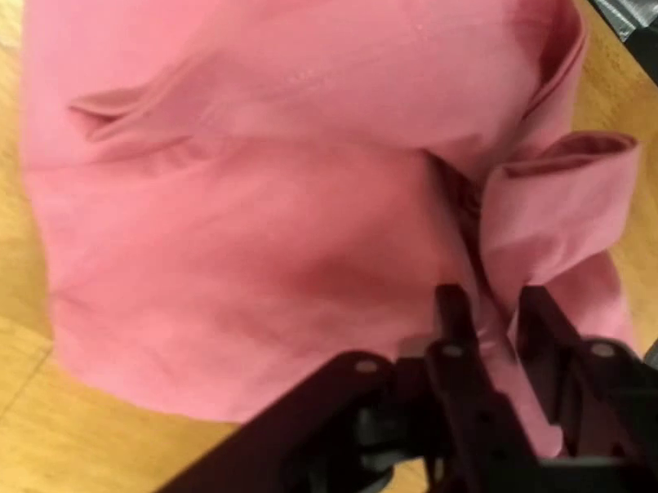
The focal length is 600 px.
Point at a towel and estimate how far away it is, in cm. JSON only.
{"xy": [306, 157], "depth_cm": 19.1}
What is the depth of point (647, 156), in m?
0.261
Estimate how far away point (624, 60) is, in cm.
24.3
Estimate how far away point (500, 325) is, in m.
0.176
